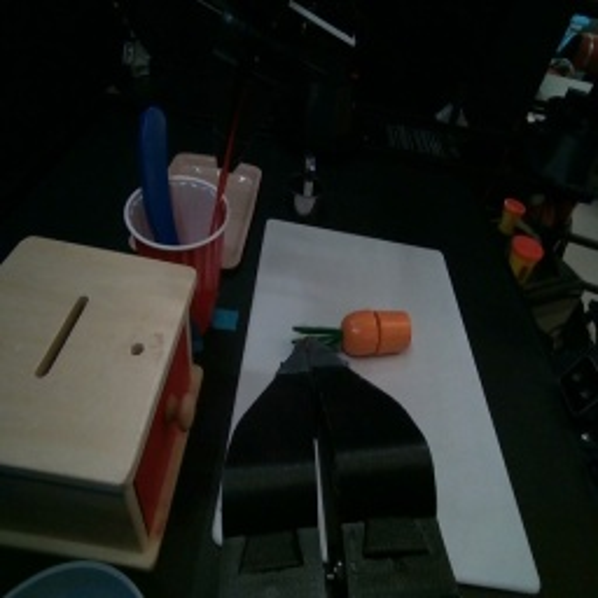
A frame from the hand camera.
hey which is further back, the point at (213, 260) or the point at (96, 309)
Farther: the point at (213, 260)

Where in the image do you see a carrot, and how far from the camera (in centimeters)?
(374, 335), 39.2 centimetres

